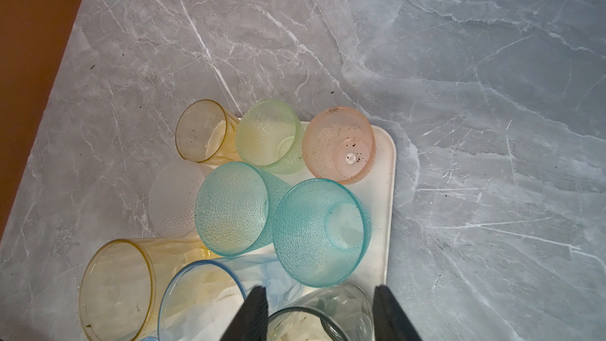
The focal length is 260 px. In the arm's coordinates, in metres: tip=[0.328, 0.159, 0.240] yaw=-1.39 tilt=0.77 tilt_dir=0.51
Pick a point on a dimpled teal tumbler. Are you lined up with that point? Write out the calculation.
Dimpled teal tumbler: pixel (321, 220)
Where the gripper would land, going straight down: (380, 245)
Gap right in the picture ≈ -0.035 m
Gap up in the picture ≈ 0.026 m
Picture right, in the arm's axes = (cos(yaw), sin(yaw)) = (cos(-1.39), sin(-1.39)) = (0.180, -0.984)
Picture up, in the arm's axes = (-sin(yaw), cos(yaw)) = (0.984, 0.180)
Move = gap right × picture right + gap up × picture up = -0.035 × (0.180, -0.984) + 0.026 × (0.984, 0.180) = (0.019, 0.039) m
New position = tip + move = (0.328, 0.159) + (0.019, 0.039) = (0.347, 0.198) m
Distance to move = √(0.019² + 0.039²) = 0.043 m
Lined up (within 0.02 m)? 0.043 ≥ 0.02, so no
